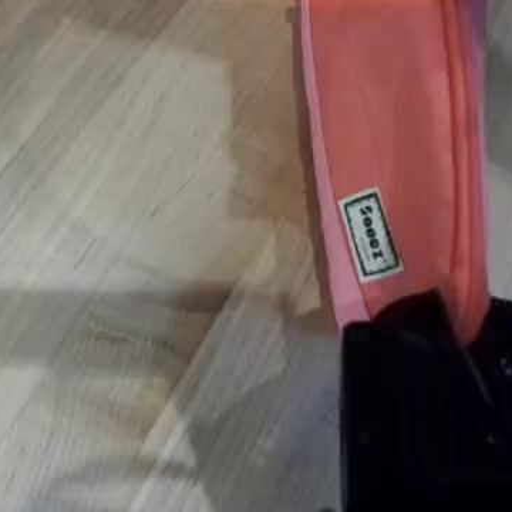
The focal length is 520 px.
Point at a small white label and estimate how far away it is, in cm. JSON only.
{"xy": [379, 263], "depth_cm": 19.9}
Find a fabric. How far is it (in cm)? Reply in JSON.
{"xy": [394, 50], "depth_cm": 19.0}
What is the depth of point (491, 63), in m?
0.314
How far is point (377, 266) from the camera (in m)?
0.199
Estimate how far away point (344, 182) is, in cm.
20.3
